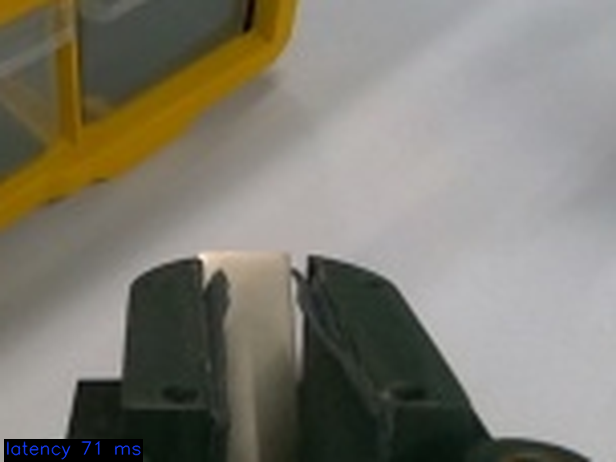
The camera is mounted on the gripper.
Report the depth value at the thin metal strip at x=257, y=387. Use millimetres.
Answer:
about 94 mm
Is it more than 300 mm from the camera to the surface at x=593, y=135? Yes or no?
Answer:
yes
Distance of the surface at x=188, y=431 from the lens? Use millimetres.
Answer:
about 75 mm
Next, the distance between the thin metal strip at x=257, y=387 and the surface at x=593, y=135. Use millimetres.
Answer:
about 423 mm
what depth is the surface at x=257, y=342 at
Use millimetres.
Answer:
about 96 mm
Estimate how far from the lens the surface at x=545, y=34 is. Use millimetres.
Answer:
about 535 mm
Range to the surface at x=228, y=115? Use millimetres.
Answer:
about 450 mm
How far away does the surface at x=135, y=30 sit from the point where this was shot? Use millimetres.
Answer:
about 381 mm
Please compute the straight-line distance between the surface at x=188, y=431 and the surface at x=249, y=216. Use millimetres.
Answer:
about 336 mm
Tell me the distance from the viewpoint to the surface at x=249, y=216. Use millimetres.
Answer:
about 409 mm
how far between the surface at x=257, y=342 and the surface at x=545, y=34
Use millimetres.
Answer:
about 476 mm
